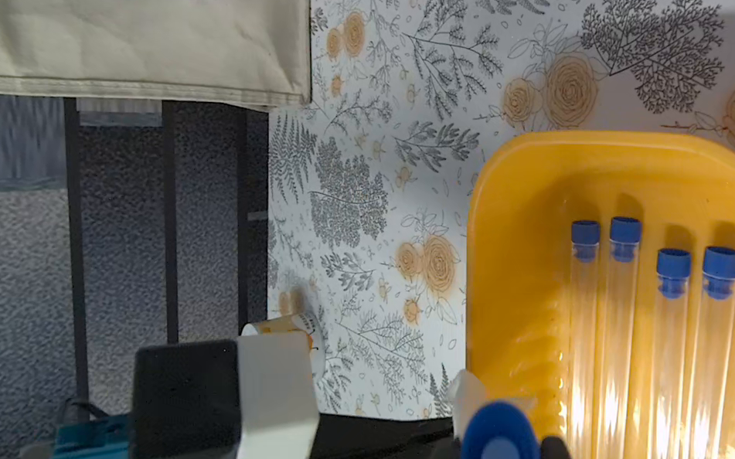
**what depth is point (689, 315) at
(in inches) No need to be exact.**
Roughly 9 inches.

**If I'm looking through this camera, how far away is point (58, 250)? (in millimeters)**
It's about 684 millimeters away.

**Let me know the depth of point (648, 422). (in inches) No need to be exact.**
About 10 inches.

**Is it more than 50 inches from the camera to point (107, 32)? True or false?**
false

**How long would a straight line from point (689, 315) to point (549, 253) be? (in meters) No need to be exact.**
0.08 meters or so.

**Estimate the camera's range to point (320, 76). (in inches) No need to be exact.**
Looks like 22 inches.

